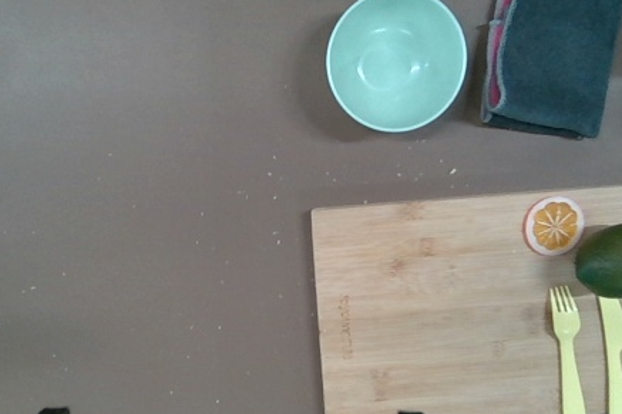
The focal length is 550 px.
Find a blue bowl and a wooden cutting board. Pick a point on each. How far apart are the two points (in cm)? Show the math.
Blue bowl: pixel (396, 57), depth ≈ 50.7 cm
Wooden cutting board: pixel (434, 310), depth ≈ 54.9 cm
Gap across the image ≈ 24.5 cm
Depth gap = 54.9 - 50.7 = 4.2 cm
Total distance = sqrt(gap across the image^2 + depth gap^2) = sqrt(24.5^2 + 4.2^2) = 24.9 cm
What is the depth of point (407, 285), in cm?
54.5
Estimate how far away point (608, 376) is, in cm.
55.7
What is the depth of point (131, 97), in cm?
53.3
